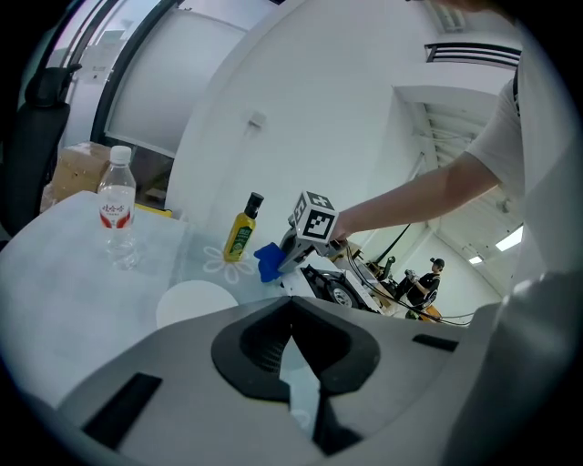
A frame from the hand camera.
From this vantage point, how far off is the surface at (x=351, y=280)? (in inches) It's roughly 18.5 inches from the lens.
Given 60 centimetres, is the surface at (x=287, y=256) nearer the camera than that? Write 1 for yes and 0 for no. 1
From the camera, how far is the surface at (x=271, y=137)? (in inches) Somewhere near 32.0 inches.
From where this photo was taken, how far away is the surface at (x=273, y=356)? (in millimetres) It's about 76 millimetres away.
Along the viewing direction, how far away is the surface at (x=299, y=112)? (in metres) It's roughly 0.765 metres from the lens.
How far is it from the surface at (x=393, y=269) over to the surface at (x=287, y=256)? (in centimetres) Close to 517.5 centimetres.
